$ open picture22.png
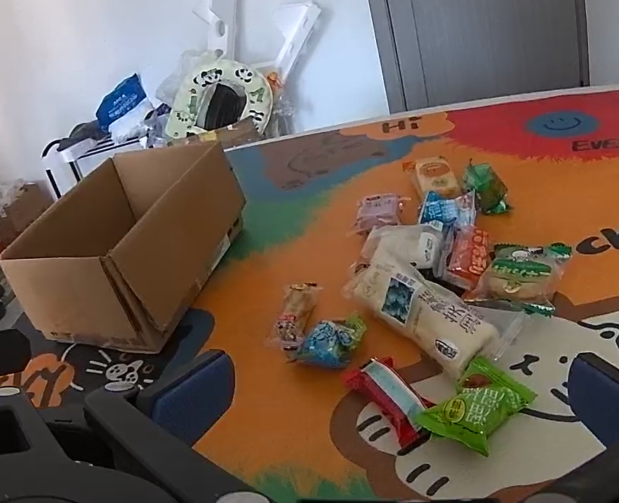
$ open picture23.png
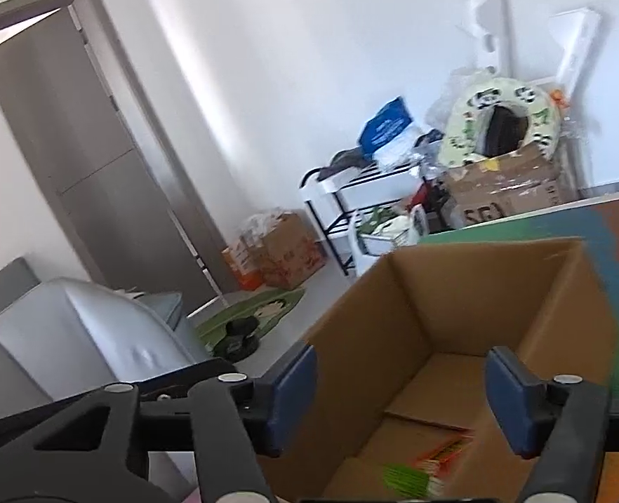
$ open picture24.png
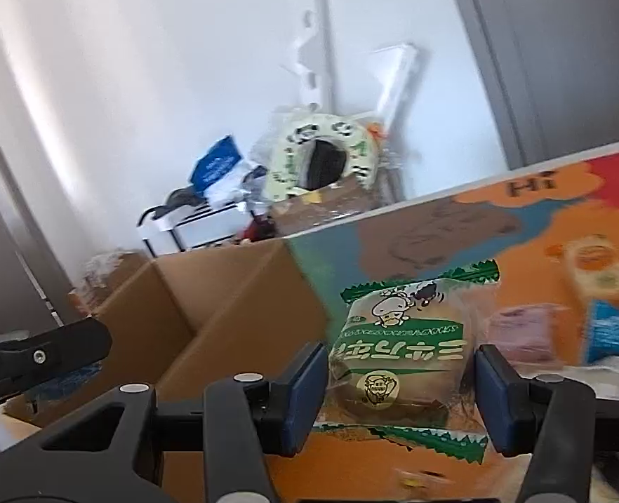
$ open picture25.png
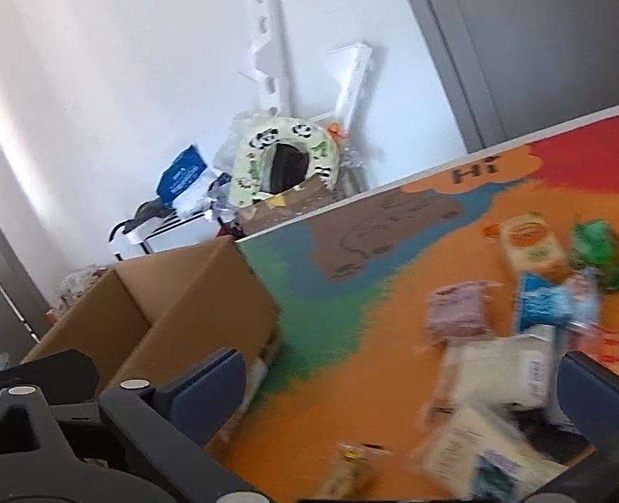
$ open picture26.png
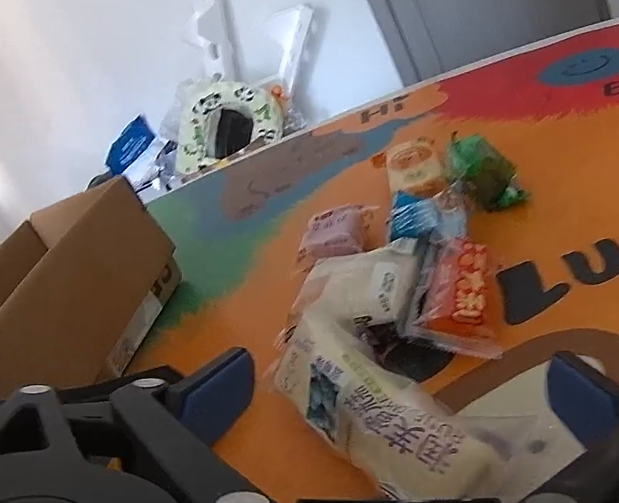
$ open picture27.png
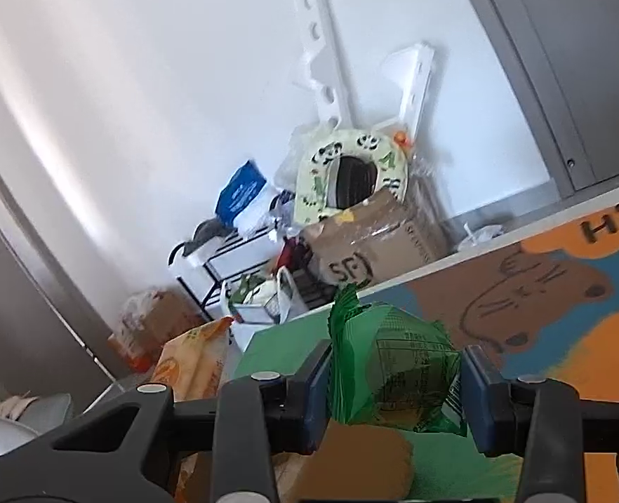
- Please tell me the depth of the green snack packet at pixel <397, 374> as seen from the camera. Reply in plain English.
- 12.8 cm.
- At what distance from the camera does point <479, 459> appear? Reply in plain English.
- Approximately 30.2 cm.
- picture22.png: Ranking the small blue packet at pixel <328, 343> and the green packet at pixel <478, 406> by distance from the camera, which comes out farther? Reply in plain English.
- I think the small blue packet.
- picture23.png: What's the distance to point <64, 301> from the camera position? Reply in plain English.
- It's 85.3 cm away.
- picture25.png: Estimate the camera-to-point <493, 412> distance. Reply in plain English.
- The depth is 21.9 cm.
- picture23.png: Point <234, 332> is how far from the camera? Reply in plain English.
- The camera is 238.3 cm from point <234, 332>.
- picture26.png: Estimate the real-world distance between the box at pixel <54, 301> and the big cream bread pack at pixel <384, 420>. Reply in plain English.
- 23.2 cm or so.
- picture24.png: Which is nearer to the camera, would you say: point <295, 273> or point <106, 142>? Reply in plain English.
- Point <295, 273> is closer to the camera.
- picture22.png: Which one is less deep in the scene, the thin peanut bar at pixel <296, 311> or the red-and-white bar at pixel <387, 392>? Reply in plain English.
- The red-and-white bar.
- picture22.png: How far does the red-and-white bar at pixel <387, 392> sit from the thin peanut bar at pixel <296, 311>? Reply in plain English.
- About 11.3 cm apart.
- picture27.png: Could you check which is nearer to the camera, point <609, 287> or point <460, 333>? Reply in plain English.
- Point <609, 287> is closest.
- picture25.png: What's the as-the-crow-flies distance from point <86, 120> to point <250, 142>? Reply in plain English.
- Around 103.8 cm.
